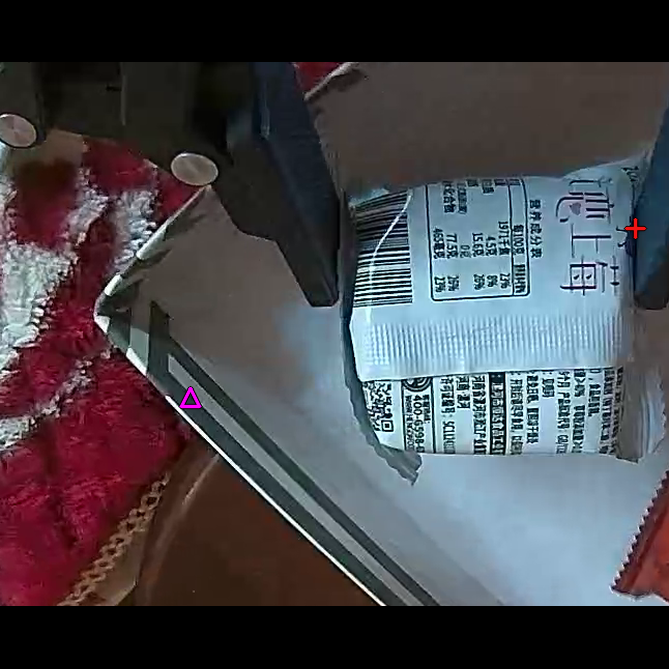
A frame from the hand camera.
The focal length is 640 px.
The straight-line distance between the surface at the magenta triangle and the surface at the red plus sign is 9.0 cm.
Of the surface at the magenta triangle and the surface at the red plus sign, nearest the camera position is the surface at the red plus sign.
